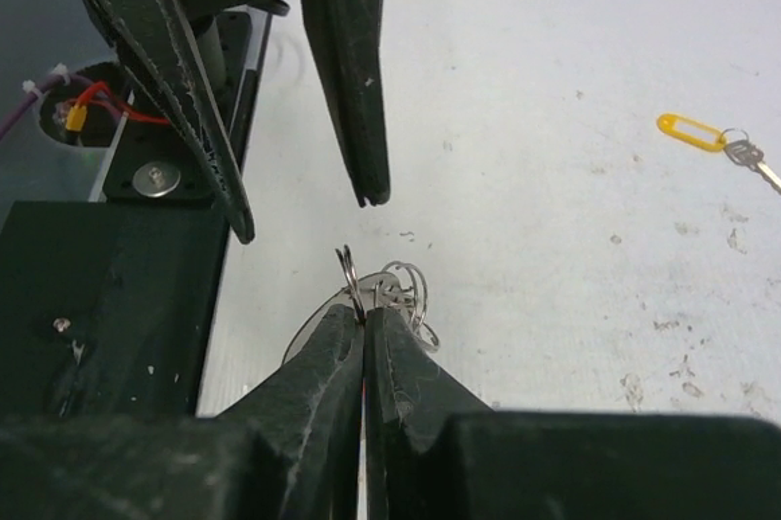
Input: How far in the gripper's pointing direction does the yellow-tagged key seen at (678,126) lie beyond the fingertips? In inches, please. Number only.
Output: 10.3
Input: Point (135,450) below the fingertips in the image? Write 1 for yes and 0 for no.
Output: 1
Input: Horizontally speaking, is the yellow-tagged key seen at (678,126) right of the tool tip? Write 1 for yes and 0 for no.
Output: 1
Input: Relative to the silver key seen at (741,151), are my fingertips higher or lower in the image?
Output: lower
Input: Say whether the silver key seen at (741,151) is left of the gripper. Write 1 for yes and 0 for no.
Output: 0
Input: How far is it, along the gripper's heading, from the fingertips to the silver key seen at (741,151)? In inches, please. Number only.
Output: 9.4
